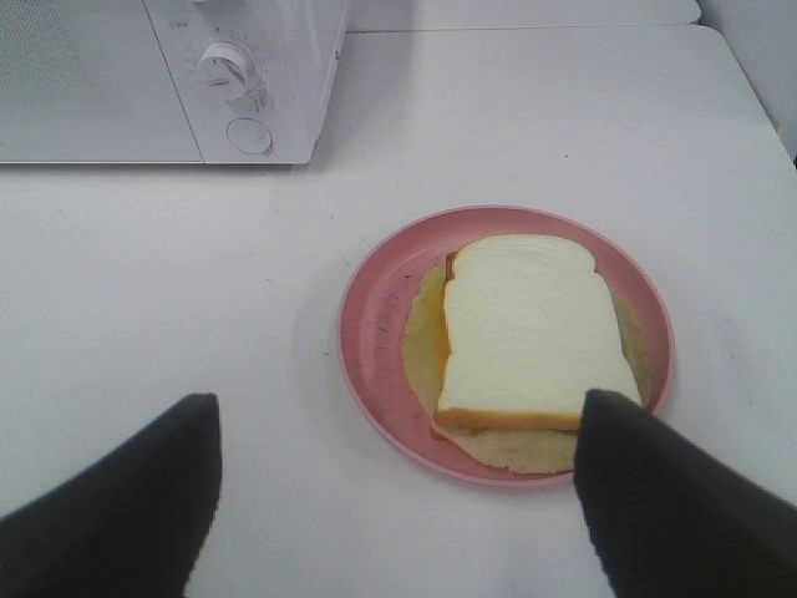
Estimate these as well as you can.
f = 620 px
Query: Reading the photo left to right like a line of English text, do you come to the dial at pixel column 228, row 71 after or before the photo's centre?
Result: before
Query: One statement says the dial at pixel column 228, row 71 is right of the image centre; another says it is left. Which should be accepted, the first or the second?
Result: the second
